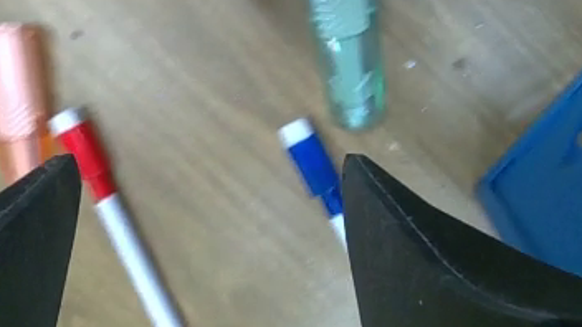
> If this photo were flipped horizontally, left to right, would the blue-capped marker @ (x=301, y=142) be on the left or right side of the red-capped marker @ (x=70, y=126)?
left
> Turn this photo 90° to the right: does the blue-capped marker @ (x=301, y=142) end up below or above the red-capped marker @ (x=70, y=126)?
below
